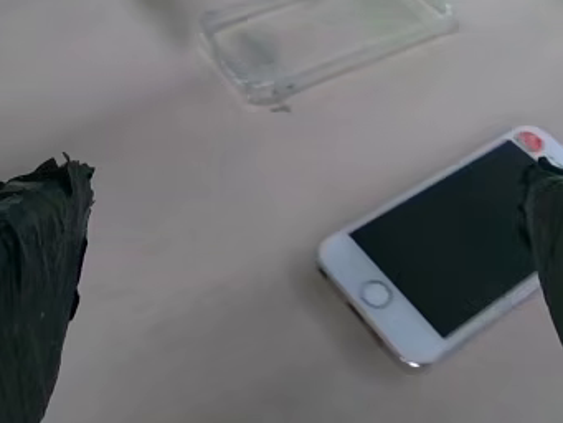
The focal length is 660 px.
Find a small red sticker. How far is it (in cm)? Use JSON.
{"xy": [532, 142], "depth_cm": 25.6}
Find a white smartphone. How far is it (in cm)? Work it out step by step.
Position in the image: (436, 263)
Opposite edges: (431, 179), (515, 305)
Apparent size = sqrt((515 - 431)^2 + (305 - 179)^2) = 151 px
True size: about 5.3 cm
Depth = focal length * true size / apparent size = 660 * 5.3 / 151 = 23.2 cm
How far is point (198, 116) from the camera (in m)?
0.274
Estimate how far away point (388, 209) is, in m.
0.234
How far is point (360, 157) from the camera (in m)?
0.258
